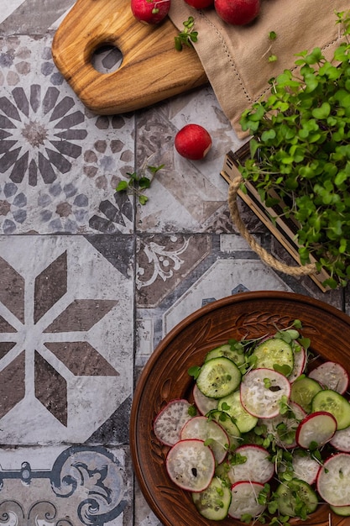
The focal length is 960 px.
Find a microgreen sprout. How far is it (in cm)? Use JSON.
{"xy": [139, 181], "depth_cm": 86.3}
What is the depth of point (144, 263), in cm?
86.3
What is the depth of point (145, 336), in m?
0.858
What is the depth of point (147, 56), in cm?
83.3
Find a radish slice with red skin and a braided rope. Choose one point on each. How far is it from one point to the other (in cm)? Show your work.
Radish slice with red skin: at (190, 465), depth: about 78.8 cm
Braided rope: at (254, 243), depth: about 81.4 cm
Offset across the image: about 19.0 cm
Depth offset = 81.4 - 78.8 = 2.6 cm
Straight-line distance = sqrt(offset across the image^2 + depth offset^2) = sqrt(19.0^2 + 2.6^2) = 19.2 cm
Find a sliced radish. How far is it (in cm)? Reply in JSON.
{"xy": [263, 392], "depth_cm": 78.7}
